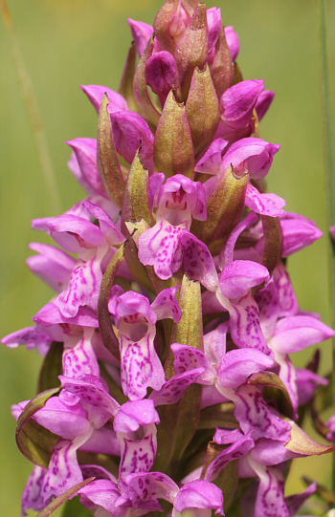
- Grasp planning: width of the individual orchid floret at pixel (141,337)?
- roughly 8 millimeters
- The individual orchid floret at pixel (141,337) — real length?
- roughly 14 millimeters
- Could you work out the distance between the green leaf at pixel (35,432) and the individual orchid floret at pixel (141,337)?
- roughly 20 millimeters
